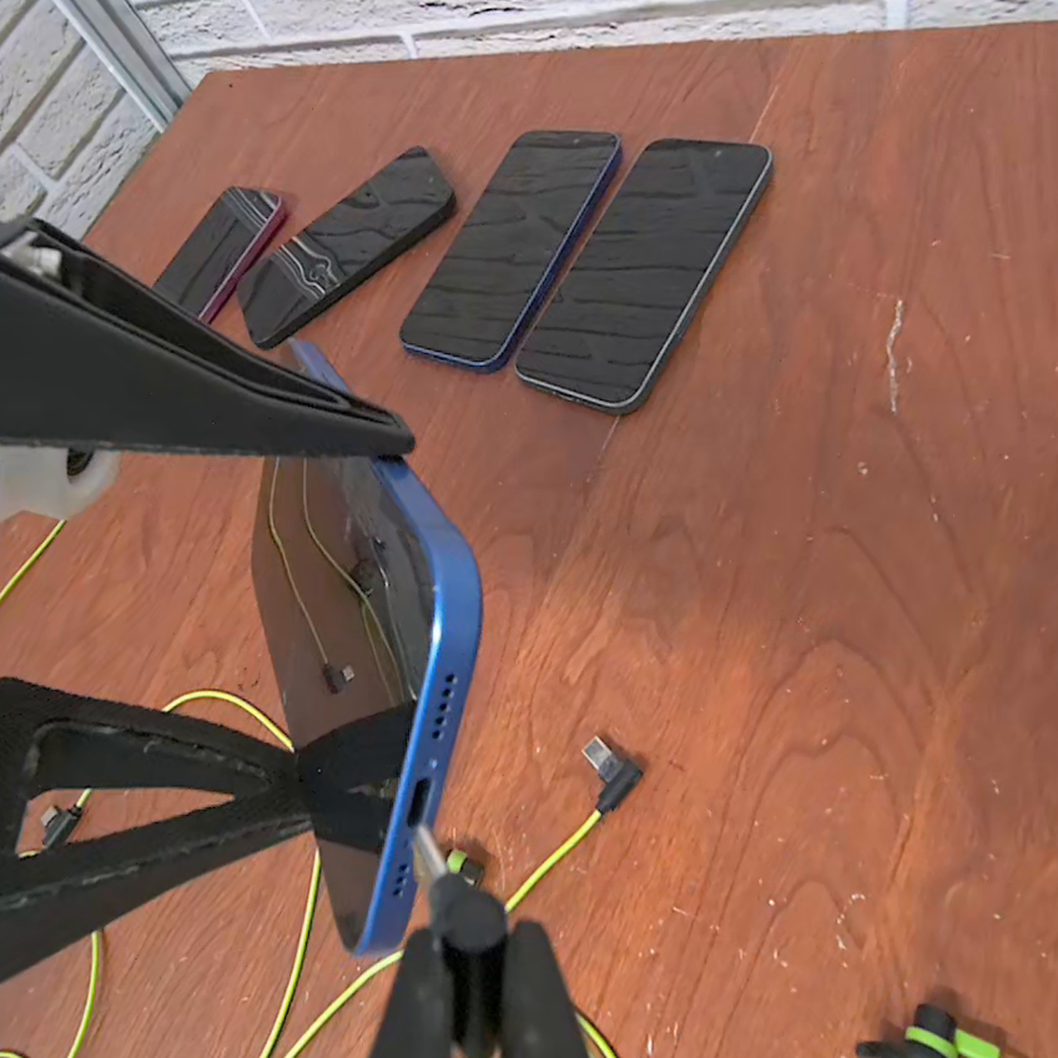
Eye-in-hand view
(1) how long is the thing, the phone at pixel (635, 286)
(in millimeters)
Solution: about 148 mm
(2) Estimate the camera's range to the phone at pixel (635, 286). (in millimeters)
Solution: about 394 mm
